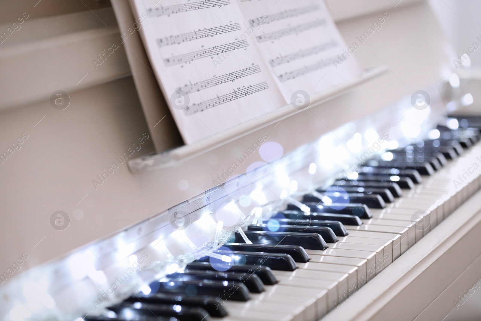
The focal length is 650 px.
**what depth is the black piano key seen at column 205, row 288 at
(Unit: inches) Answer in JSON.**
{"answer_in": 20.7}

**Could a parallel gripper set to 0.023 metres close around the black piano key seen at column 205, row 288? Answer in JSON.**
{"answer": true}

